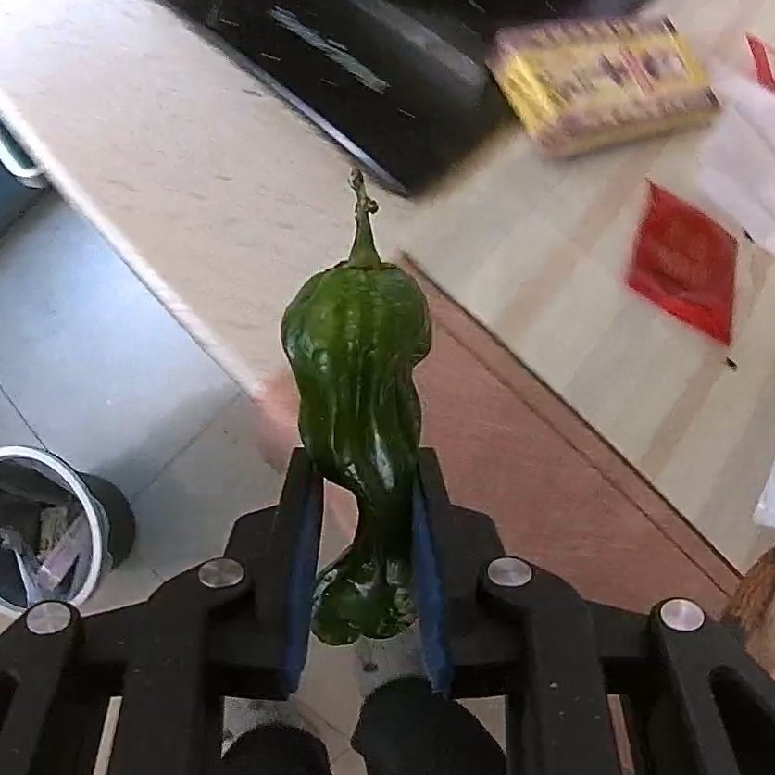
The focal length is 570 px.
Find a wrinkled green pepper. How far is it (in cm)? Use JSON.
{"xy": [356, 371], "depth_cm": 10.5}
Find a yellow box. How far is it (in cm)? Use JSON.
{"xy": [606, 83], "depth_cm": 25.5}
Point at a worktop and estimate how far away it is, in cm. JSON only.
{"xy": [134, 93], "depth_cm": 26.5}
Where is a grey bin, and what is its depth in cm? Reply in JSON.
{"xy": [31, 530], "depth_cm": 76.3}
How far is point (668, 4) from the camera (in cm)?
31.0
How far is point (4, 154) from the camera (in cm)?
35.4
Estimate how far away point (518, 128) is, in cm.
26.7
